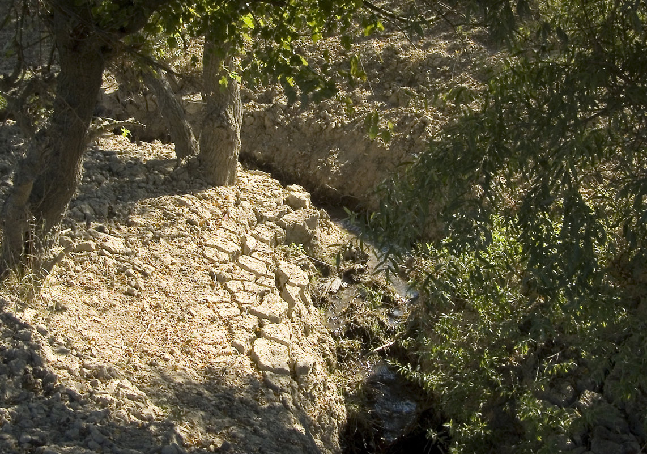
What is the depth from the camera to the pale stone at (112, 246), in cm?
542.6
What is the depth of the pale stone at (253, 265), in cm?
607.0
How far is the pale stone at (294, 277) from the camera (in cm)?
631.2
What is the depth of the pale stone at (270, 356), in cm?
509.0
